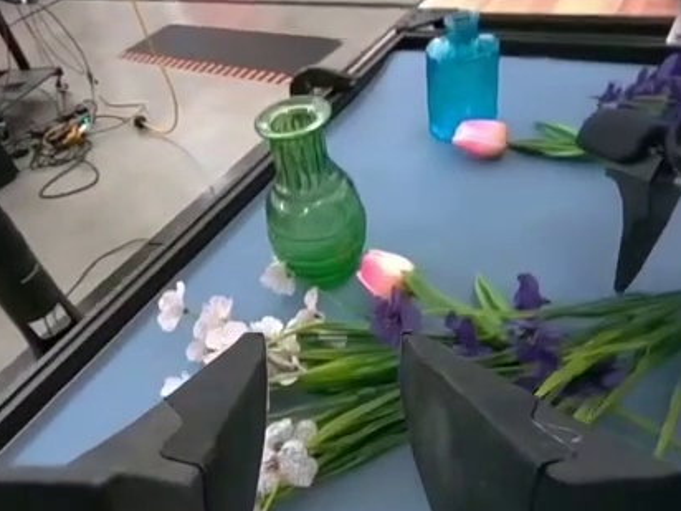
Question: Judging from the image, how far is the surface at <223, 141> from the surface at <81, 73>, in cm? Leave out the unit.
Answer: 152.8

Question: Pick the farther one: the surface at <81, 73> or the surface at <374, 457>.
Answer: surface at <81, 73>

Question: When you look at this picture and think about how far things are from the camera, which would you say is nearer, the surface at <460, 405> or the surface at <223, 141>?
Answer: surface at <460, 405>

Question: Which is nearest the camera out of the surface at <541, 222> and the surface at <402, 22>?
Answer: surface at <541, 222>

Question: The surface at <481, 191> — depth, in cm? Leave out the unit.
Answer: 46.5

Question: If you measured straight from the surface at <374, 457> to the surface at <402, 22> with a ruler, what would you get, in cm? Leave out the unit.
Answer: 58.1

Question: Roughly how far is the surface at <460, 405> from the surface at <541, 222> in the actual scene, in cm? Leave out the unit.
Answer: 37.7

